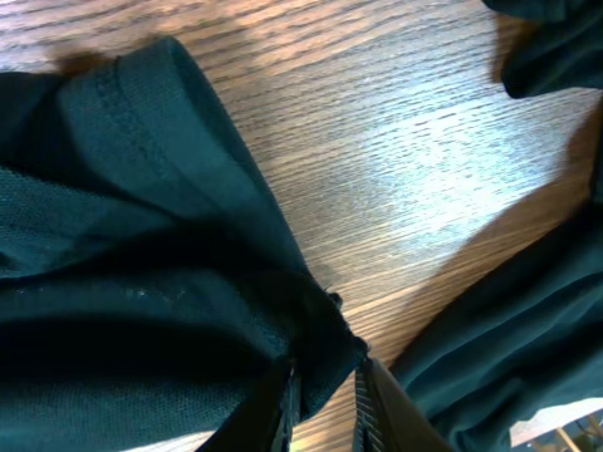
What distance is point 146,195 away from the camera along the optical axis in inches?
4.73

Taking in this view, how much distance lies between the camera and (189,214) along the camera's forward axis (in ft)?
0.42

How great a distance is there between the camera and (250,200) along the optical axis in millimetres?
130

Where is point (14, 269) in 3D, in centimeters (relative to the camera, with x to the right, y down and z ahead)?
(-8.0, 1.2, 11.9)

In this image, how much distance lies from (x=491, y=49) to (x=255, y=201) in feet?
0.33

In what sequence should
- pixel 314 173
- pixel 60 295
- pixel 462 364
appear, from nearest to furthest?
pixel 60 295 → pixel 314 173 → pixel 462 364

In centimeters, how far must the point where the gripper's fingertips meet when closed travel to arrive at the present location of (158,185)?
7.0

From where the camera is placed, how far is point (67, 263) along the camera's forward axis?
126 mm

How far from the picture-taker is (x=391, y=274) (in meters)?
0.20

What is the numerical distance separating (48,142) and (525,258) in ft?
0.68

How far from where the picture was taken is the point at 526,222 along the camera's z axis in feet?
0.64

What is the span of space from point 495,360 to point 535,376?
0.07 m

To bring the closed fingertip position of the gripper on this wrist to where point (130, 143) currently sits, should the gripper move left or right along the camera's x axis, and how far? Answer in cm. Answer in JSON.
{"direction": "left", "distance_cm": 5.1}

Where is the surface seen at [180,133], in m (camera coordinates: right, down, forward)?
(-0.032, -0.024, 0.110)

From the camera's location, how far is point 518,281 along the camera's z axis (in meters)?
0.20

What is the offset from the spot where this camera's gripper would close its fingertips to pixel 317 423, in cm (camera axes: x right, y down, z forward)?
(0.4, 9.2, 16.5)

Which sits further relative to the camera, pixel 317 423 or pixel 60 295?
pixel 317 423

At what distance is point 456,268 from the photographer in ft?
0.67

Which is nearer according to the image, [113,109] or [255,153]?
[113,109]

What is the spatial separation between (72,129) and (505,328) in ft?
0.67

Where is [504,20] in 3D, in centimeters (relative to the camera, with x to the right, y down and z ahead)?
(7.0, -7.1, 13.4)

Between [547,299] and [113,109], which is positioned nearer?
[113,109]

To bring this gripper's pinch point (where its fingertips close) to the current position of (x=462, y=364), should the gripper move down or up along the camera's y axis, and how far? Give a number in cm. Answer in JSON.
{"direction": "down", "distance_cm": 4.2}

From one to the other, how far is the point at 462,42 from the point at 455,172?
53mm

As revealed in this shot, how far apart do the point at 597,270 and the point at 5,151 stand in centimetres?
22.9

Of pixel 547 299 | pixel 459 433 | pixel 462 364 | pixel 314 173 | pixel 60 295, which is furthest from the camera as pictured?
pixel 459 433

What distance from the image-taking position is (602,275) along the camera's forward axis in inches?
7.45
